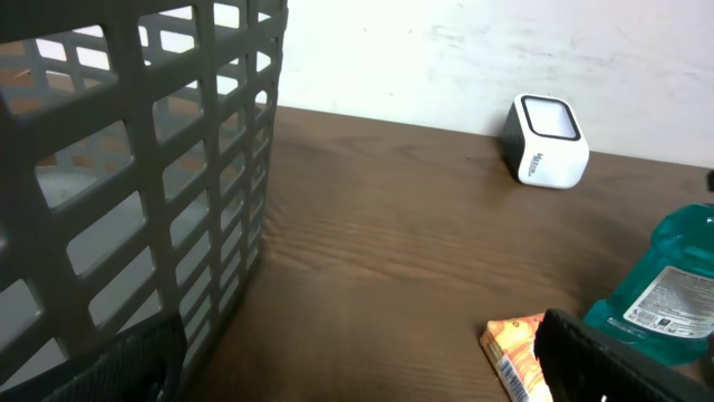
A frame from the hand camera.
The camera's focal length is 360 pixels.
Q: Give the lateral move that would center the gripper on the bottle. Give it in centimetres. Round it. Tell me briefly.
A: 21 cm right to line up with the bottle.
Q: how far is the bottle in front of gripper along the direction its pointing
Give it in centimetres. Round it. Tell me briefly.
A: 12 cm.
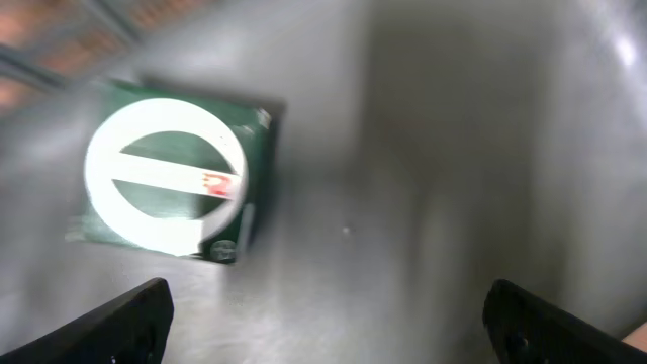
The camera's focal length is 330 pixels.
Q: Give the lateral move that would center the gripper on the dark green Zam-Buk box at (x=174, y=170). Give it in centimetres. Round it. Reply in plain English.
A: 6 cm left to line up with the dark green Zam-Buk box.
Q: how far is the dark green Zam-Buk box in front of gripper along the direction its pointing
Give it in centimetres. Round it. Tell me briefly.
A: 5 cm.
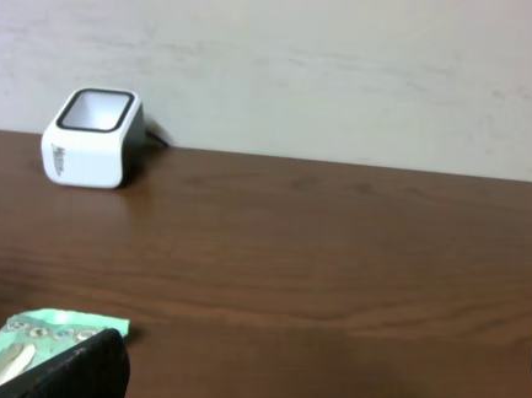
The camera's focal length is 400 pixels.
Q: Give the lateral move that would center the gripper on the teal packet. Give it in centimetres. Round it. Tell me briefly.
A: 19 cm left to line up with the teal packet.
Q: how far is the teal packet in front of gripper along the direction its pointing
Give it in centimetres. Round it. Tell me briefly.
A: 13 cm.
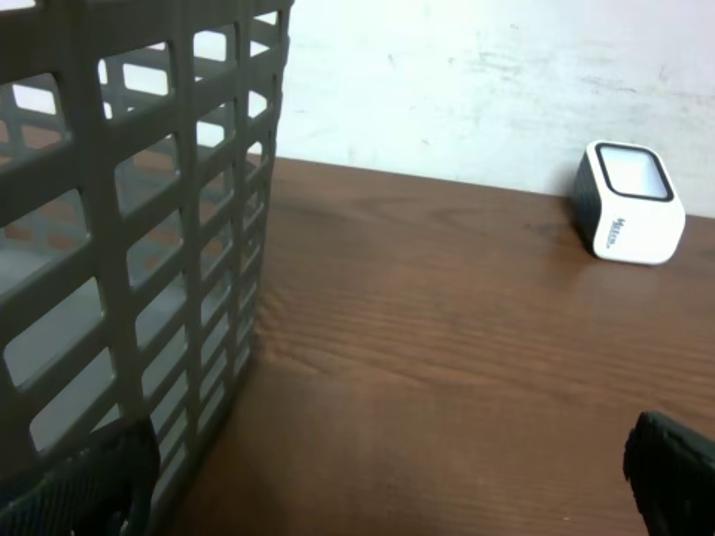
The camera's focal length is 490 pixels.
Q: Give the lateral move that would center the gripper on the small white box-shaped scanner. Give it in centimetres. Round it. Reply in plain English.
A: 23 cm right to line up with the small white box-shaped scanner.
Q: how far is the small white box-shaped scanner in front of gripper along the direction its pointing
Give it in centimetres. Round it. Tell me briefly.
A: 37 cm.
